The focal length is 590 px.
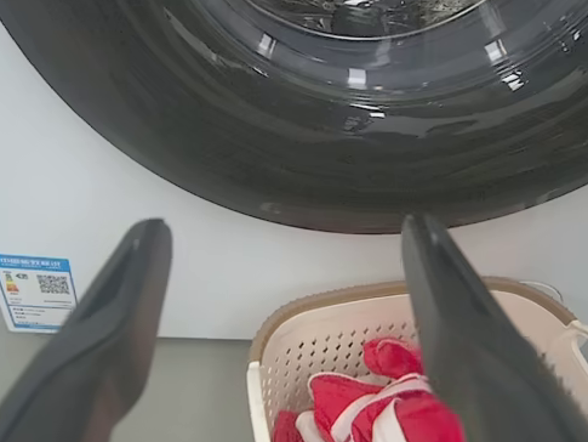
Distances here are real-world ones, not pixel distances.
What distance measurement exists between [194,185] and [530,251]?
297 mm

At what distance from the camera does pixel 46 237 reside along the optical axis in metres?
0.471

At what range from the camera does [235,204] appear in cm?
41.8

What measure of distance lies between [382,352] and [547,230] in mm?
171

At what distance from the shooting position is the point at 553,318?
1.757ft

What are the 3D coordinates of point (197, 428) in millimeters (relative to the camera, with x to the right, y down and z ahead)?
(-86, 184, 538)

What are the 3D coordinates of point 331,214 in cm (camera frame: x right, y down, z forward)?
(2.7, -0.5, 42.8)

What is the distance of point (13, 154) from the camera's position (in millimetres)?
412

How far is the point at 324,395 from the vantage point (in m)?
0.476

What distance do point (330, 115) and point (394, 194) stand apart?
3.02 inches

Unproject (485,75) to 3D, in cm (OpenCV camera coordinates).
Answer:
(12.9, -9.8, 39.4)

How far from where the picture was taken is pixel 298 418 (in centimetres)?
48.6

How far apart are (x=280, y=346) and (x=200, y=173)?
0.565ft

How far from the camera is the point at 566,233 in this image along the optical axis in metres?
0.494

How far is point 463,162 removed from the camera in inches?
16.41

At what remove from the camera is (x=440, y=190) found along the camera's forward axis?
1.404 feet
